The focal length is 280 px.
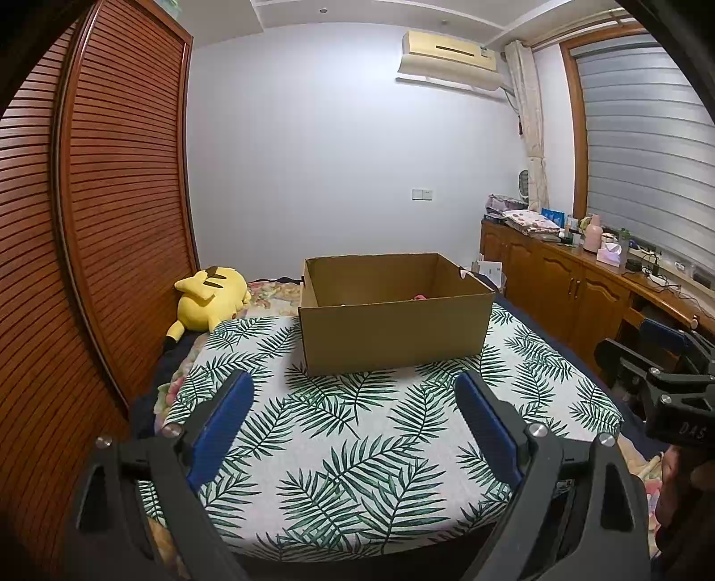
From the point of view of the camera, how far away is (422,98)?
1.770m

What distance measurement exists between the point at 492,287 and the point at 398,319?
4.223ft

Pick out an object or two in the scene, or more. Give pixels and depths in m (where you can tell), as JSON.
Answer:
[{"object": "leaf-print cloth", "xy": [340, 452], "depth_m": 0.288}, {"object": "slatted wooden wardrobe", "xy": [103, 215]}, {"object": "yellow plush toy", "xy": [210, 297], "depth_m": 0.957}, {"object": "open brown cardboard box", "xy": [393, 333], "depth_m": 0.402}]

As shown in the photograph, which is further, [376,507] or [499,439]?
[376,507]

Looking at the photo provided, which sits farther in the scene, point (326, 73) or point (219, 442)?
point (326, 73)

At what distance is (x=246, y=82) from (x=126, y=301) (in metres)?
1.938

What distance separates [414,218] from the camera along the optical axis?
219.2 centimetres

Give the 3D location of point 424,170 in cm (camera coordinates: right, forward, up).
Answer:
(56.4, 202.9, 102.9)

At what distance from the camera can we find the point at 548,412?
1.000 ft

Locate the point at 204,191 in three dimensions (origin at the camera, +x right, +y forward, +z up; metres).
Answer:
(-1.222, 1.870, 0.848)

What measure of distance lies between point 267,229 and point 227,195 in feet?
1.470

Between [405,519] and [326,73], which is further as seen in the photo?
[326,73]

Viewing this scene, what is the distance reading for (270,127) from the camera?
5.723 ft

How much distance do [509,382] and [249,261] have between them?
7.078ft

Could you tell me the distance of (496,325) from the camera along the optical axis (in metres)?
0.545

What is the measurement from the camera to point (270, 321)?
1.914ft

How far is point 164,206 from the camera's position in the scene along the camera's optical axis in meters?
0.852

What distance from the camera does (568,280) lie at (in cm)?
127.3
